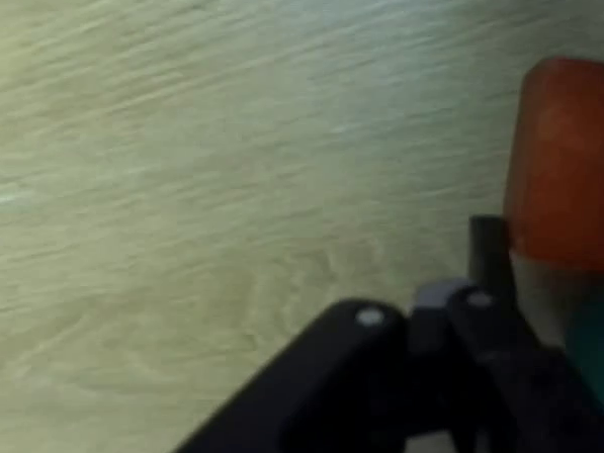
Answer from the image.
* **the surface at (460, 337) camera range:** 11.4 cm.
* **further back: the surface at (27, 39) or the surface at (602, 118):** The surface at (27, 39).
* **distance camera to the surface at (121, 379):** 27.3 cm.
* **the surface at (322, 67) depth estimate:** 24.1 cm.
